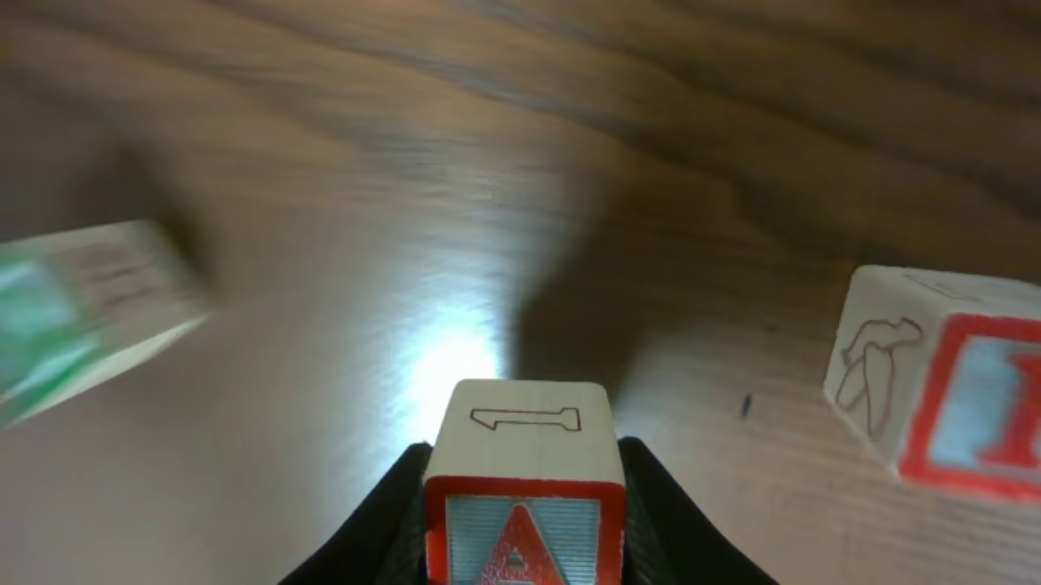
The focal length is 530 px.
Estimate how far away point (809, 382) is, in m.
0.111
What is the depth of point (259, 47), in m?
0.111
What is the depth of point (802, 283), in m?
0.106
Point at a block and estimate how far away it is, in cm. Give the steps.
Location: (526, 476)
Endpoints: (425, 482), (623, 482)
Apparent span = 623 - 425 = 198 px
True span ≈ 2.8 cm
Distance = focal length * true span / apparent span = 530 * 2.8 / 198 = 7.5 cm
